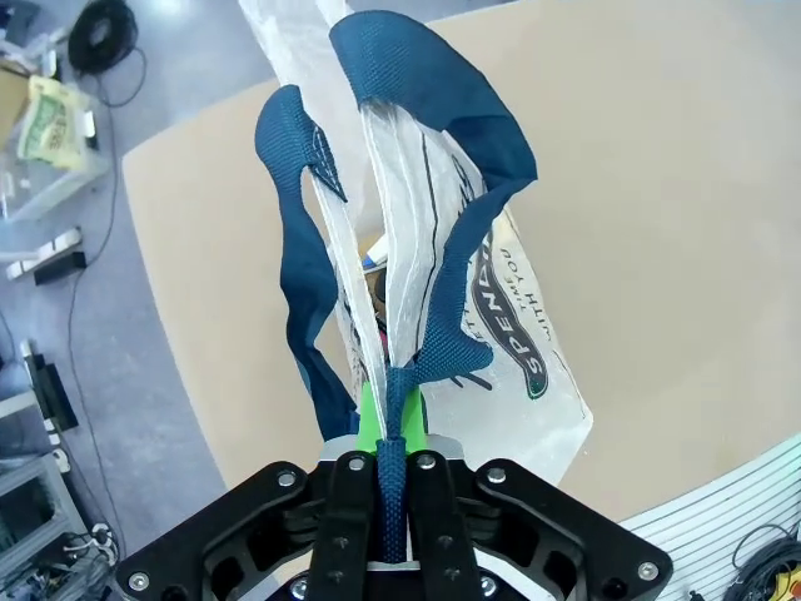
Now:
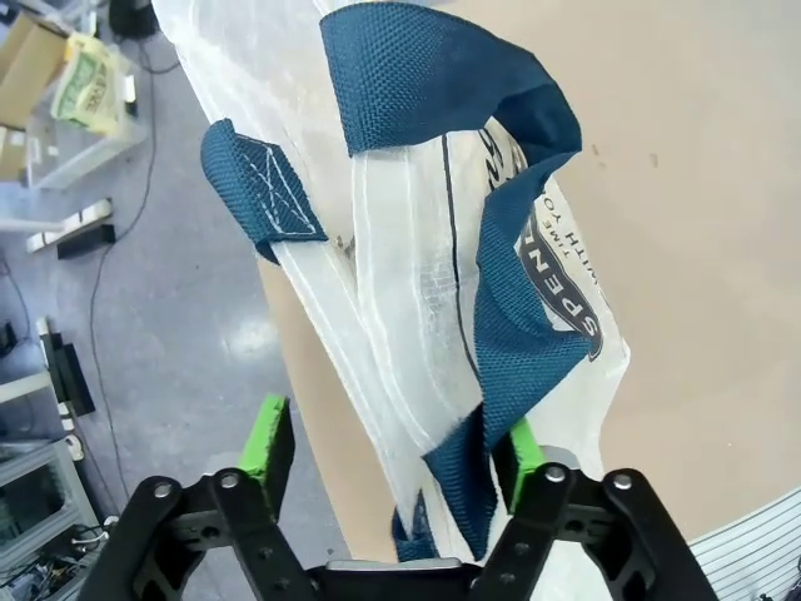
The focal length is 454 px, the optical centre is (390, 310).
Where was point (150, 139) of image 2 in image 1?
[112, 170]
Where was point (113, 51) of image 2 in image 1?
[72, 89]
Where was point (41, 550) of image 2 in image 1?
[35, 557]
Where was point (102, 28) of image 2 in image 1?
[62, 64]
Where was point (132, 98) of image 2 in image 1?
[91, 133]
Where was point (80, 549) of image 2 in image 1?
[71, 555]
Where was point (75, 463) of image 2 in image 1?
[63, 475]
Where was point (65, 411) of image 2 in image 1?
[51, 427]
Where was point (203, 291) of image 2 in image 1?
hidden
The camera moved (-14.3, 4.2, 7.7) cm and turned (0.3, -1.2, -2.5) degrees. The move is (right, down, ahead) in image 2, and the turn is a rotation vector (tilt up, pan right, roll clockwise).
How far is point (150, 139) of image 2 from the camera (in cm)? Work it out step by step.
Match in image 1: (112, 170)
Lens distortion: too large to triangulate
Depth ≈ 141.3 cm
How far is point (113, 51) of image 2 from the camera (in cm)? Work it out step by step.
Match in image 1: (72, 89)
Lens distortion: too large to triangulate
Depth ≈ 115.0 cm
